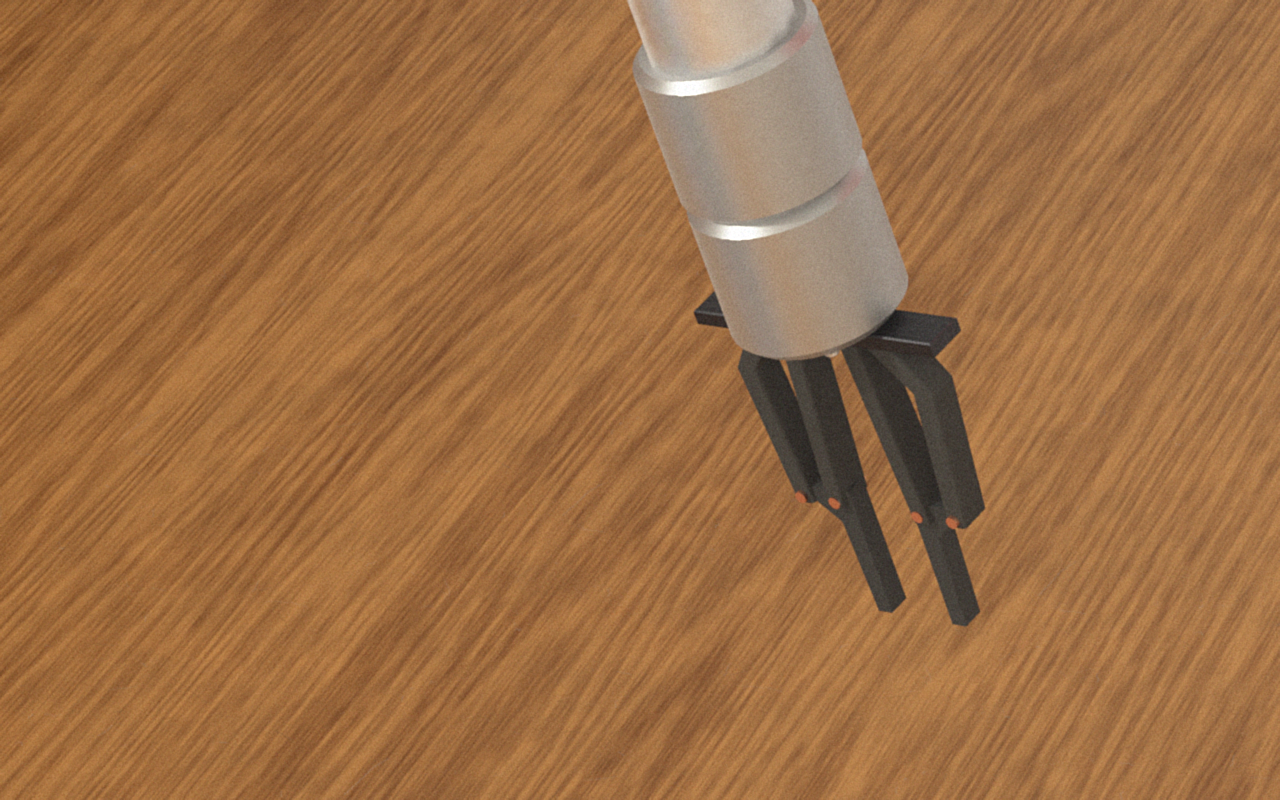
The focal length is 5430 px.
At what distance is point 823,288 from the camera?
1771 mm

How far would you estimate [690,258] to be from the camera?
3688 millimetres

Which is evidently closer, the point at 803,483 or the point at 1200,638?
the point at 803,483

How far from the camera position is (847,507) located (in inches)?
73.12

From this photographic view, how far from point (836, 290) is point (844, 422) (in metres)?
0.09

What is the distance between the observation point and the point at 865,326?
70.18 inches

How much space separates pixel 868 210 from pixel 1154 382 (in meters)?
1.75

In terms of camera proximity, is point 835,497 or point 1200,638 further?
point 1200,638

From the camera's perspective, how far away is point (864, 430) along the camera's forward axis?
3.48m

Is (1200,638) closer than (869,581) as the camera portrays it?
No

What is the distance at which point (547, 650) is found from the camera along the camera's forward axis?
3.29 metres

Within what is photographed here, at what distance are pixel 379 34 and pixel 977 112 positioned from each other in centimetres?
46.8

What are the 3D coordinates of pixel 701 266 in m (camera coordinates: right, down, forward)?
(0.042, -0.090, 3.678)

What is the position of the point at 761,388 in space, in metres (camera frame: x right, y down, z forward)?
(0.041, -0.004, 1.845)

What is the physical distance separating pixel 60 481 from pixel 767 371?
1.71 meters

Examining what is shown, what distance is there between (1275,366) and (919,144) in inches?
15.54

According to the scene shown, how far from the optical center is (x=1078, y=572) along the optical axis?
130.75 inches

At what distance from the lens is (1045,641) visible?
325.9cm

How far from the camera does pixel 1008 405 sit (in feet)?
11.46

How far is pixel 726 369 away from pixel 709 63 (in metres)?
1.83

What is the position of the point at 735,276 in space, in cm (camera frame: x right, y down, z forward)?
(3.1, -4.0, 177.5)
